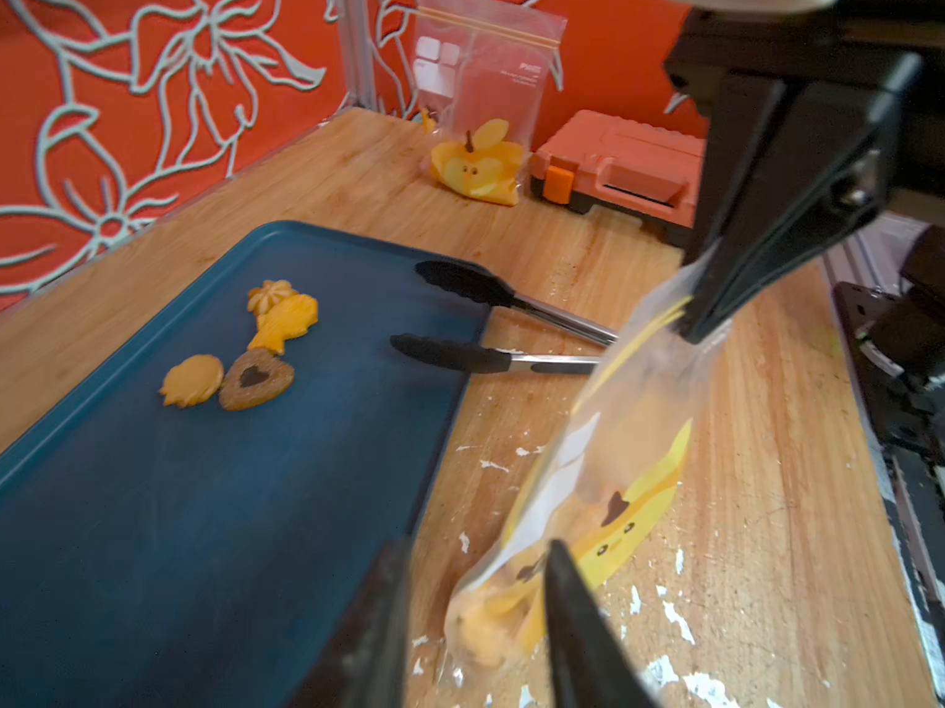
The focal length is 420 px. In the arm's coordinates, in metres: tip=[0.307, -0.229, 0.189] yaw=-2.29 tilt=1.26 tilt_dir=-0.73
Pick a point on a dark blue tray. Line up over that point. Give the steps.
Dark blue tray: at (70, 513)
Where the gripper would land: (467, 682)
Error right in the image ≈ -0.247 m
Error up in the image ≈ 0.074 m
Image right, in the arm's axes = (cos(yaw), sin(yaw)) = (cos(-2.29), sin(-2.29)) = (-0.659, -0.752)
Image up, in the arm's axes = (-sin(yaw), cos(yaw)) = (0.752, -0.659)
Move = error right × image right + error up × image up = -0.247 × (-0.659, -0.752) + 0.074 × (0.752, -0.659) = (0.218, 0.137) m
Goal = tip + move = (0.307, -0.229) + (0.218, 0.137) = (0.525, -0.092) m
Length of the move = √(0.218² + 0.137²) = 0.257 m
Lined up already (within 0.02 m)? 0.257 ≥ 0.02, so no
